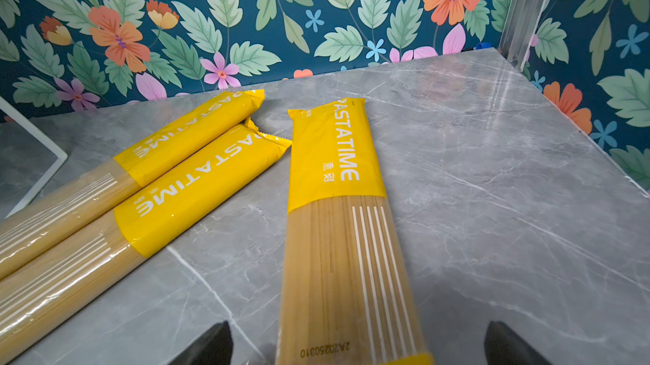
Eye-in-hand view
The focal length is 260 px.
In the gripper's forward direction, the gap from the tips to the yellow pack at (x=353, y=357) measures 2.0 cm.
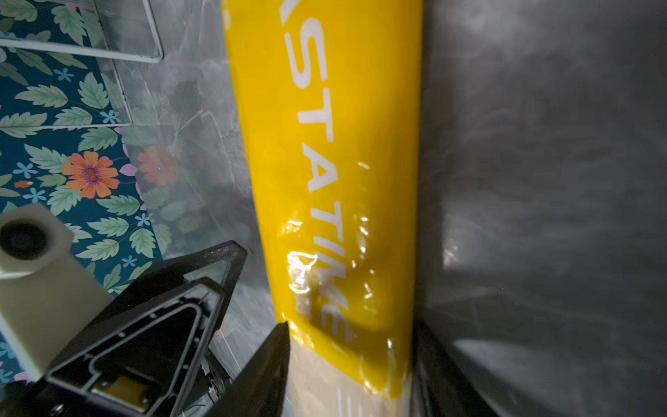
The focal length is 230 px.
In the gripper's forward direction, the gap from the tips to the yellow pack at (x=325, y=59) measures 1.1 cm.
